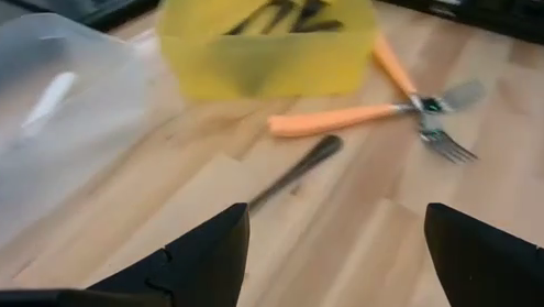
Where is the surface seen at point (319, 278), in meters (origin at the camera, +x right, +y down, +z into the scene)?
(0.029, 0.077, 0.215)

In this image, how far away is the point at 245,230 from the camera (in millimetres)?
100

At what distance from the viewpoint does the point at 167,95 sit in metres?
0.342

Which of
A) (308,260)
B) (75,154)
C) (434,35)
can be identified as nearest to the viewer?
(308,260)

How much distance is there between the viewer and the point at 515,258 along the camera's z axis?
0.065 metres

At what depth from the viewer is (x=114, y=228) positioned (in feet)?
0.820

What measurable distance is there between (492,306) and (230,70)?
274 millimetres

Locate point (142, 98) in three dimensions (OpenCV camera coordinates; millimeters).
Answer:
(-100, -43, 289)

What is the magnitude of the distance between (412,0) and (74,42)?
14.77 inches

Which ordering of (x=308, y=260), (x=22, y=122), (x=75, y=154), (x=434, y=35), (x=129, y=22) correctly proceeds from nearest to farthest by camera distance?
(x=308, y=260), (x=75, y=154), (x=22, y=122), (x=434, y=35), (x=129, y=22)

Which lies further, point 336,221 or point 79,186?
point 79,186

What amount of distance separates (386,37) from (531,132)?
184mm

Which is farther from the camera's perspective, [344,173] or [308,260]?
[344,173]

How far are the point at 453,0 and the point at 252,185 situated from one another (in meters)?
0.341

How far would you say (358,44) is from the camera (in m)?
0.294

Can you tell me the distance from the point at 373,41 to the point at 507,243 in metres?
0.251

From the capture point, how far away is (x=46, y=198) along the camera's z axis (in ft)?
0.842

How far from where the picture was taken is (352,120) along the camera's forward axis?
29.8 centimetres

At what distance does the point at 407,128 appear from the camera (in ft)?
0.978

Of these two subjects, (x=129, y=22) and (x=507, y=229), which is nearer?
(x=507, y=229)

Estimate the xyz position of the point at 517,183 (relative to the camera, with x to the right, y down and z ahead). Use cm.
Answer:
(18.7, 2.3, 25.3)

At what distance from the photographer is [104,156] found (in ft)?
0.927

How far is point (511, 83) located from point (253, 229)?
0.293m
